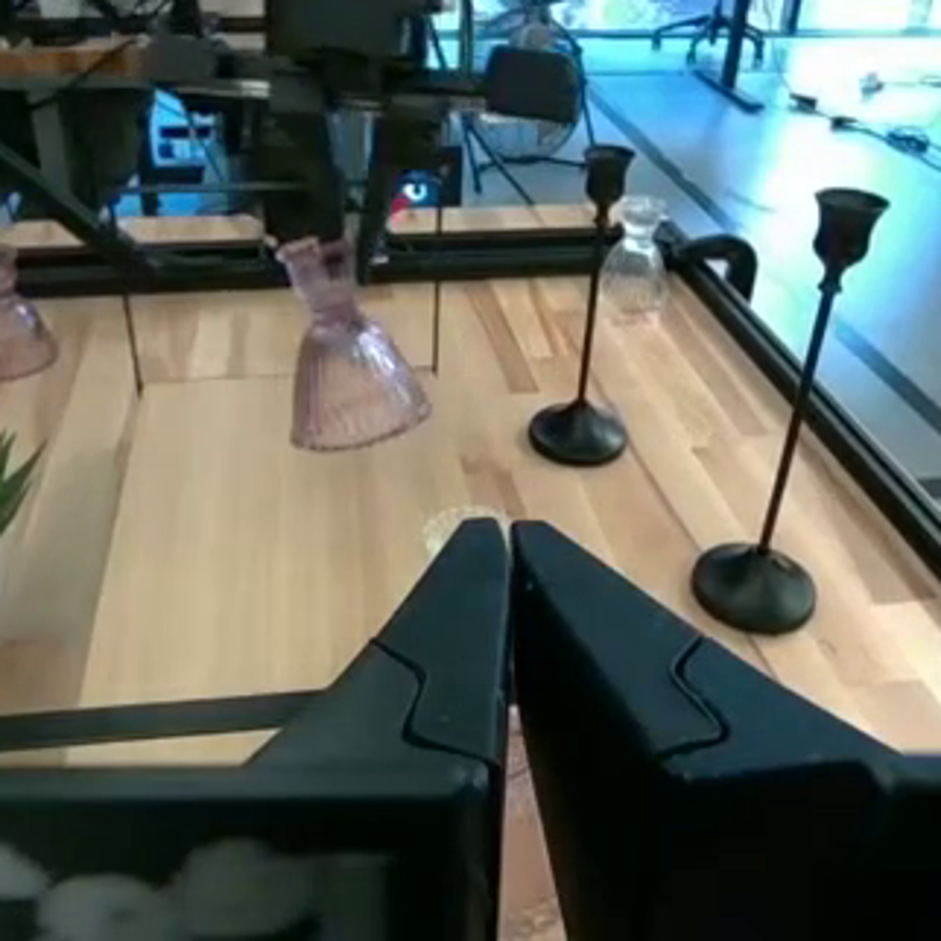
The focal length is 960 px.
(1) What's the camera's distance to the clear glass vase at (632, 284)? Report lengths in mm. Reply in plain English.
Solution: The camera is separated from the clear glass vase at (632, 284) by 869 millimeters.
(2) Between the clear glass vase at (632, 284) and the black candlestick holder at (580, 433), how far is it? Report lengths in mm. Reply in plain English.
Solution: Going straight from the black candlestick holder at (580, 433) to the clear glass vase at (632, 284) covers 260 millimeters.
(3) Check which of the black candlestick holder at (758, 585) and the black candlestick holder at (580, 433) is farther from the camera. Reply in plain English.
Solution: In this photo, of the black candlestick holder at (758, 585) and the black candlestick holder at (580, 433), the more distant one is the black candlestick holder at (580, 433).
